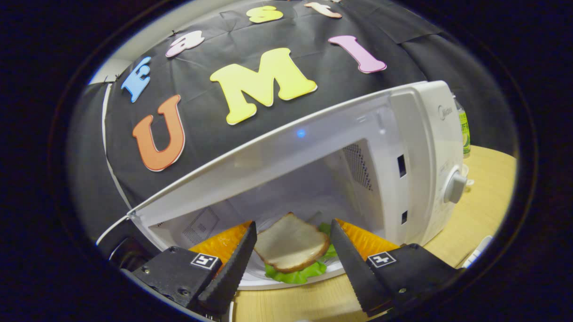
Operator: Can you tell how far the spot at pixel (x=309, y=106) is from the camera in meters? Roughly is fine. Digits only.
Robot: 0.51
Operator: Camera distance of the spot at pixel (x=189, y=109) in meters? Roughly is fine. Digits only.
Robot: 0.47
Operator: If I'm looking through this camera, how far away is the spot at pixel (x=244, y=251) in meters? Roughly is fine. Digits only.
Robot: 0.10
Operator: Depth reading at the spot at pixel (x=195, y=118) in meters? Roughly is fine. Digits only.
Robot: 0.47
